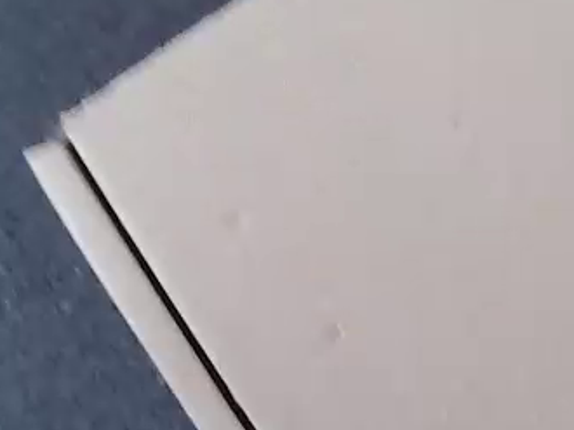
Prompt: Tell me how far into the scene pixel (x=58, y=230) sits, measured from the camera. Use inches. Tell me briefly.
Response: Maybe 9.9 inches.

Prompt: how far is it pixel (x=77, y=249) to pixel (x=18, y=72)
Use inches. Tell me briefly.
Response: roughly 2.2 inches

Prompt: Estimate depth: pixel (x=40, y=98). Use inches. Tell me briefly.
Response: Roughly 10.2 inches.

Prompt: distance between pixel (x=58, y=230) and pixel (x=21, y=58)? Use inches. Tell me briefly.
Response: 2.1 inches or so.

